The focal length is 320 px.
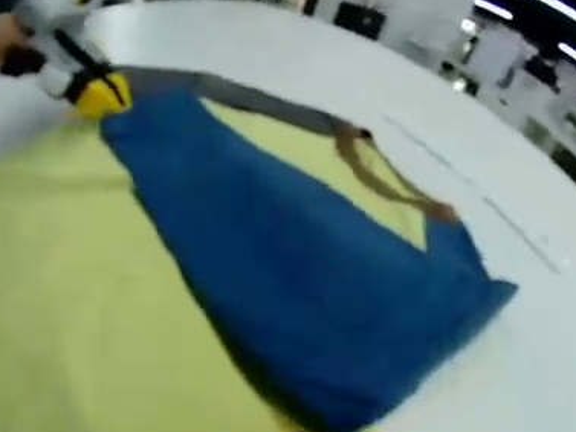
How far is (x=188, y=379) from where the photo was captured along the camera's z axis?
0.115 m

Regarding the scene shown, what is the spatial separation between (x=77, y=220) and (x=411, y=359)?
20.3 centimetres

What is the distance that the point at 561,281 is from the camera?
0.779ft

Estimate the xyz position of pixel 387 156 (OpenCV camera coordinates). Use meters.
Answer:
(0.097, -0.063, 0.311)

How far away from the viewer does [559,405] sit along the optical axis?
128 mm

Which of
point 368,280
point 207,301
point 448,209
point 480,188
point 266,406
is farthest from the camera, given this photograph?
point 480,188

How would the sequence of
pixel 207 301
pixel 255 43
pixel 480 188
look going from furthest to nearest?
pixel 255 43, pixel 480 188, pixel 207 301

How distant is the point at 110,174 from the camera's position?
0.659ft

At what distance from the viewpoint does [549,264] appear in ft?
0.834

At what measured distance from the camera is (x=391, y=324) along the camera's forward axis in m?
0.149

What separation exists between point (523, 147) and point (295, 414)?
0.785 m

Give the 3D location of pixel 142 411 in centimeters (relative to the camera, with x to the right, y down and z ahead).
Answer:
(-6.1, 7.1, 10.0)

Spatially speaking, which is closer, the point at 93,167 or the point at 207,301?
the point at 207,301

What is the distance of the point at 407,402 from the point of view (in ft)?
0.408

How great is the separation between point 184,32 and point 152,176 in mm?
573

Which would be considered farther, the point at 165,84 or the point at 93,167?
the point at 165,84

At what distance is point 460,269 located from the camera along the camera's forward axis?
0.641 ft

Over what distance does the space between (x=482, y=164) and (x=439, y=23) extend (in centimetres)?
235.7

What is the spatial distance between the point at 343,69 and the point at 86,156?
1.588 ft

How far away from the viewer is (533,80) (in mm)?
1586

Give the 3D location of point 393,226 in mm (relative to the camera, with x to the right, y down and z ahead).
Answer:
(73, 6, 216)

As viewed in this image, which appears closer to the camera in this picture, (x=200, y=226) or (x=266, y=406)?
(x=266, y=406)

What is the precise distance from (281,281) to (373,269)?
55 millimetres
